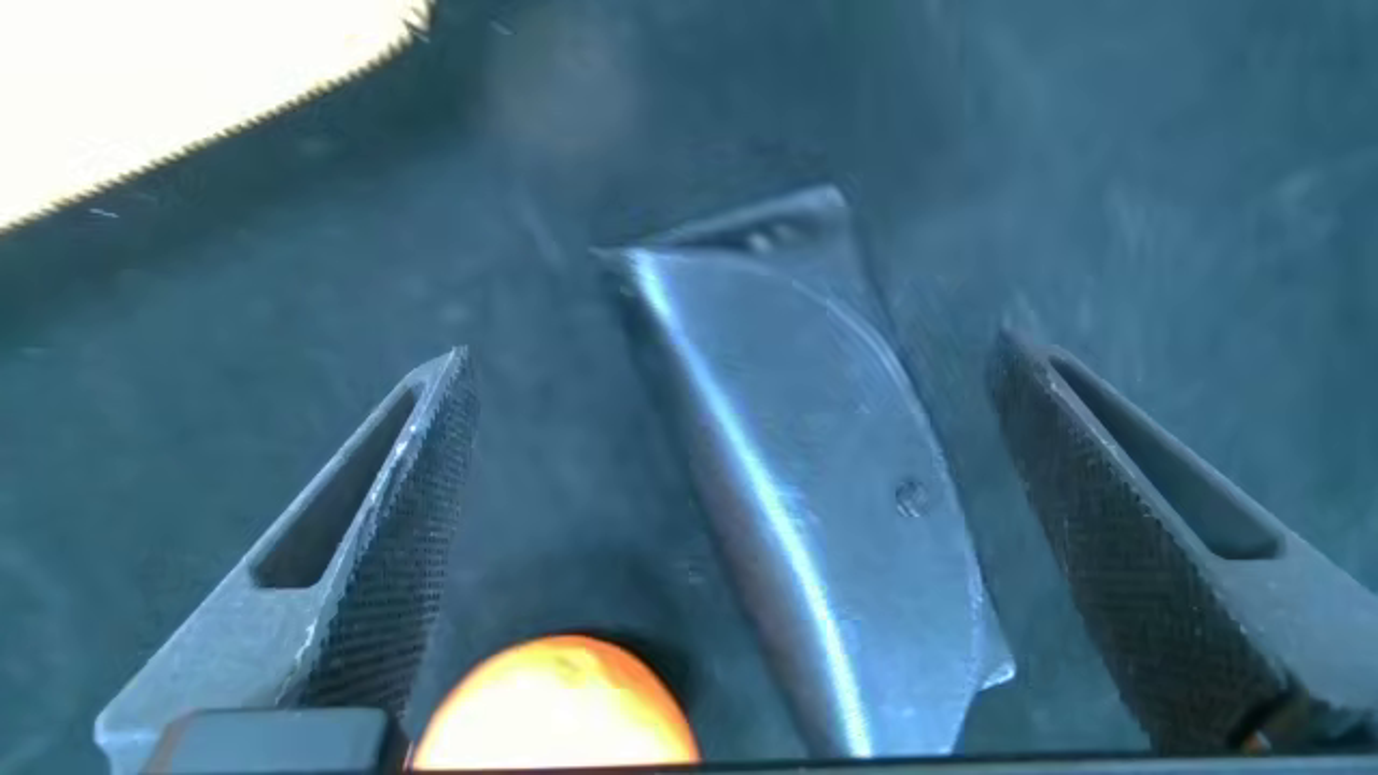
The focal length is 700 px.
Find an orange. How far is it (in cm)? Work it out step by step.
Location: (563, 707)
Edges: (442, 705), (673, 698)
Apparent span = sqrt((673 - 442)^2 + (705 - 698)^2) = 231 px
True span: about 5.9 cm
Depth = focal length * true span / apparent span = 700 * 5.9 / 231 = 17.9 cm
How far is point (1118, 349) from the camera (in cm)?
20.9
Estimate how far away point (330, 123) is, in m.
0.177
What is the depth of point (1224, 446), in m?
0.219
